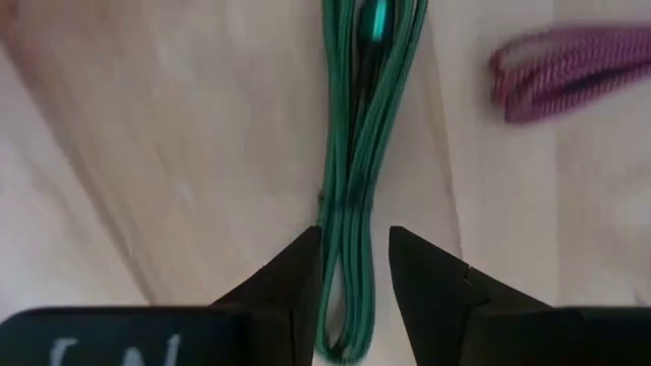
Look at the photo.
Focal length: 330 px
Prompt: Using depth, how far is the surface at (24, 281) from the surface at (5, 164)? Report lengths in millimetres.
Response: 50

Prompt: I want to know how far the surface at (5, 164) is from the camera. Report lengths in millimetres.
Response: 118

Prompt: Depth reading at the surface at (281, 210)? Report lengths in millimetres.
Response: 136

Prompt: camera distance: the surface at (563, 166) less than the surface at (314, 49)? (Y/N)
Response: N

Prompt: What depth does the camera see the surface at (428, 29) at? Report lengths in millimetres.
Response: 119

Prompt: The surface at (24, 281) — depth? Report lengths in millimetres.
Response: 133

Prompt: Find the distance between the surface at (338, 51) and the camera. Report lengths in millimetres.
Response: 113

